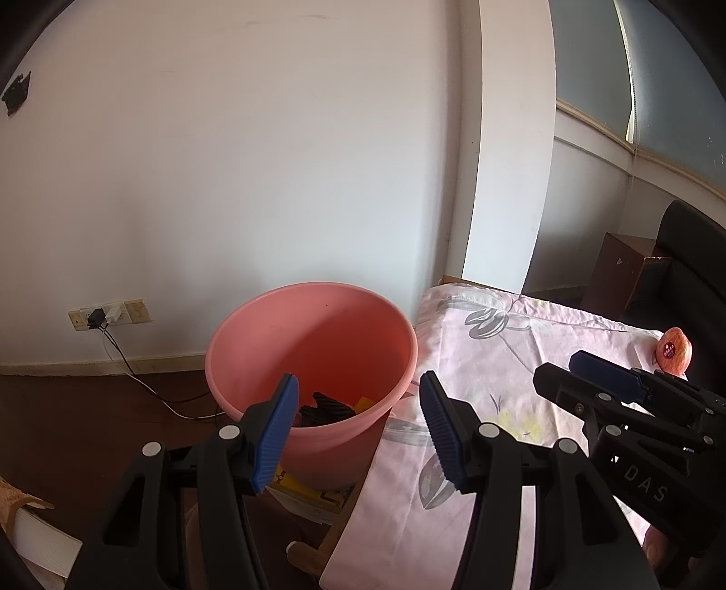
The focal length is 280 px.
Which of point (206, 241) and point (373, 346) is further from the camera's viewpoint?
point (206, 241)

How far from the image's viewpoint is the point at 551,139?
0.551 m

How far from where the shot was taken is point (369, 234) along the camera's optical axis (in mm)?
761

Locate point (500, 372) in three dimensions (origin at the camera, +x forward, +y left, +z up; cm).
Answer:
(28.9, -16.1, -7.5)

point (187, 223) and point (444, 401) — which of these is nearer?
point (444, 401)

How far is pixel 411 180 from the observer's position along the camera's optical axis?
691 mm

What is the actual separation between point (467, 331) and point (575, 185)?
1.165 meters

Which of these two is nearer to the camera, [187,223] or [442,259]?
[187,223]

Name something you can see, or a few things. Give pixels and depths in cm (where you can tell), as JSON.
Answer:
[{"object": "brown cabinet", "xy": [622, 268]}, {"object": "pink plastic bin", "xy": [318, 345], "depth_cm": 40.2}, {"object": "sticker", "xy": [674, 352]}, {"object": "cloth-covered table", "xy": [522, 363], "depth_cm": 29.8}, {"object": "book", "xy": [41, 536]}]

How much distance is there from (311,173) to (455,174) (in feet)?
1.315

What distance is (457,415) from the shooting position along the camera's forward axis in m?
0.086

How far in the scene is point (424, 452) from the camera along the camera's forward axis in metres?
0.211

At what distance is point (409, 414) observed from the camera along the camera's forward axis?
0.784 feet

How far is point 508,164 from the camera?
588mm

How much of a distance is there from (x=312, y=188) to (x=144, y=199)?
47.2cm

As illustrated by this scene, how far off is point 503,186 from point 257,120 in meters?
0.641

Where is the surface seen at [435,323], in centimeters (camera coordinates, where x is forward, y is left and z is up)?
(34.6, -9.4, -2.0)

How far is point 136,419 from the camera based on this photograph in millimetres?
686
